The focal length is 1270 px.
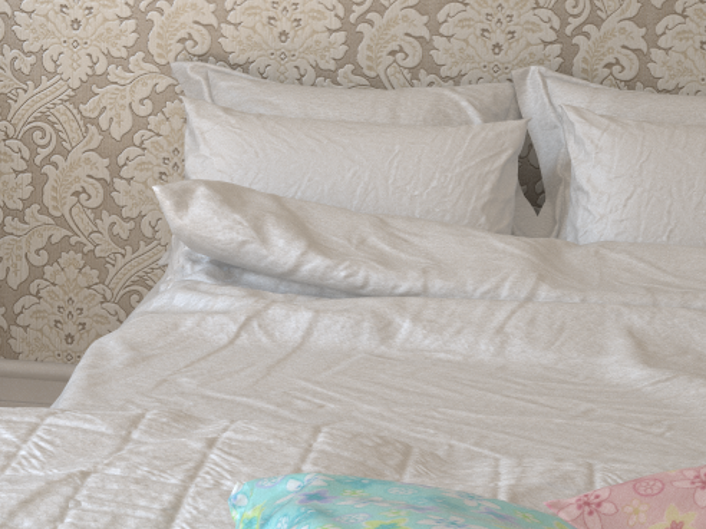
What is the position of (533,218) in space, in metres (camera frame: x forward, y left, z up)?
(2.04, -0.29, 0.07)

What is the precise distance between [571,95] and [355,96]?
0.36m

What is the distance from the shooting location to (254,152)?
191cm

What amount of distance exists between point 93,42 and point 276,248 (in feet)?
2.38

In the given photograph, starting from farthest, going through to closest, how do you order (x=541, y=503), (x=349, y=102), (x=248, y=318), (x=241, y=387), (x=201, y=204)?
1. (x=349, y=102)
2. (x=201, y=204)
3. (x=248, y=318)
4. (x=241, y=387)
5. (x=541, y=503)

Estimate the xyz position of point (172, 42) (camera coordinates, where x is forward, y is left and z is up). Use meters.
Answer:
(2.20, 0.32, 0.39)

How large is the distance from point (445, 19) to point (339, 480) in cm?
138

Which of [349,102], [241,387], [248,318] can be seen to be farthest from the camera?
[349,102]

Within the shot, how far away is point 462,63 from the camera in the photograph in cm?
216

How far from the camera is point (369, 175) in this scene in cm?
189

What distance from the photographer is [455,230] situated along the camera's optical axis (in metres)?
1.77

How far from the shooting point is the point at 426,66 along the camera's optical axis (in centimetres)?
217

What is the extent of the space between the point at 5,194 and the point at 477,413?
122 centimetres

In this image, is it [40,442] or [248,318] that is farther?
[248,318]

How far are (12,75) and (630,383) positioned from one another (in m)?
1.29

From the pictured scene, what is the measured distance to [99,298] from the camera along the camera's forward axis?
7.67ft

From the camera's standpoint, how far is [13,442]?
1.11m

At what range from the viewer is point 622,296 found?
1655mm

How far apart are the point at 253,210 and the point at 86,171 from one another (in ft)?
2.14

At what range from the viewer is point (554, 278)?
1691 millimetres

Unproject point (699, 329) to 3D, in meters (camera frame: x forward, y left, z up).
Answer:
(1.57, -0.42, -0.08)

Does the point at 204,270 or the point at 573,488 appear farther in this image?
the point at 204,270
